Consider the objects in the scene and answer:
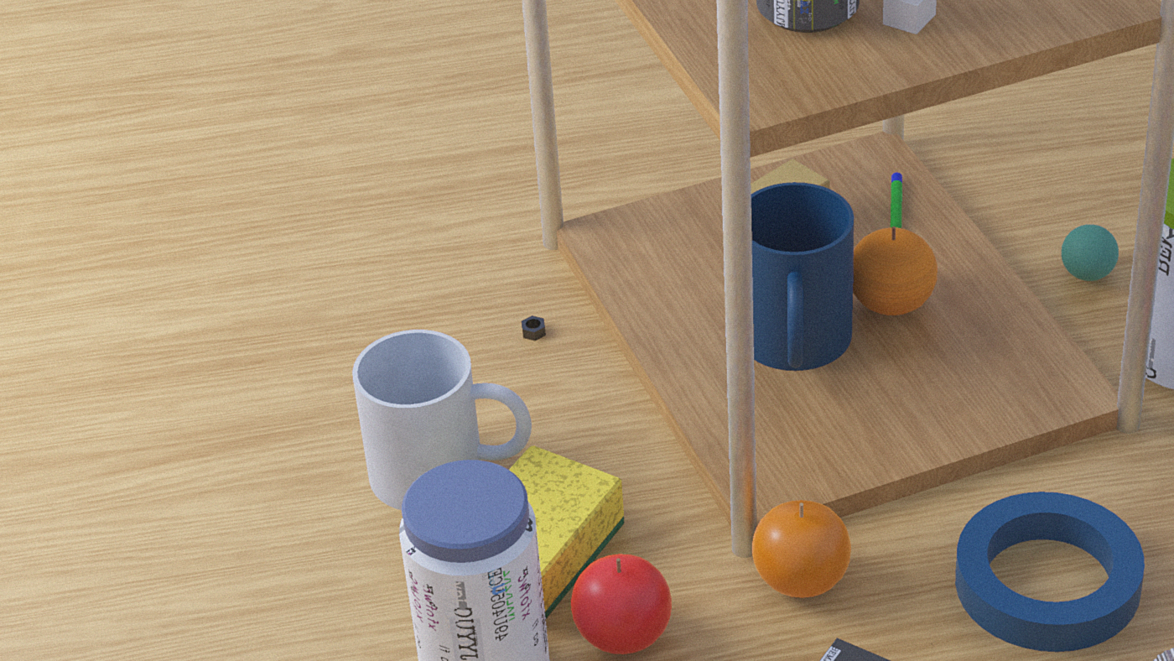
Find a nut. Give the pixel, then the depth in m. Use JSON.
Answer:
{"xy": [533, 324], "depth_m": 1.729}

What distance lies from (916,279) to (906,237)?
31 mm

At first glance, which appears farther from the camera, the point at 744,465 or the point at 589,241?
the point at 589,241

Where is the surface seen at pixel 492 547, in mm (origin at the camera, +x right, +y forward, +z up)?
(-52, 1368, -120)

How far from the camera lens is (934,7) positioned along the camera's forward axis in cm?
142.2

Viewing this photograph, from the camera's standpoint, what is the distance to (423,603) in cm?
140.3

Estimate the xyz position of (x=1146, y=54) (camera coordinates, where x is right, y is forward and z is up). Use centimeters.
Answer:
(44.2, 194.4, 21.8)

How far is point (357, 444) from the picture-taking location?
1650mm

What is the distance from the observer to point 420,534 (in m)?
1.37

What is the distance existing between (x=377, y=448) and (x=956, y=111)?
58.6 centimetres

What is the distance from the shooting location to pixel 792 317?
1.58 metres

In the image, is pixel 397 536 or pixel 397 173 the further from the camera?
pixel 397 173

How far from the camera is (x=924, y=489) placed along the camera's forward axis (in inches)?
62.39

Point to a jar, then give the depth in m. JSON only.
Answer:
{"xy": [473, 565], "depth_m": 1.372}

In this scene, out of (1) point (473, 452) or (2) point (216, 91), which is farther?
(2) point (216, 91)

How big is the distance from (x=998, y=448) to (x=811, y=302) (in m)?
0.15

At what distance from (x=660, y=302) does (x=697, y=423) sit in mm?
128

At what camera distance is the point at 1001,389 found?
5.344 ft

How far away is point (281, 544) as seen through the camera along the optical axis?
1582mm
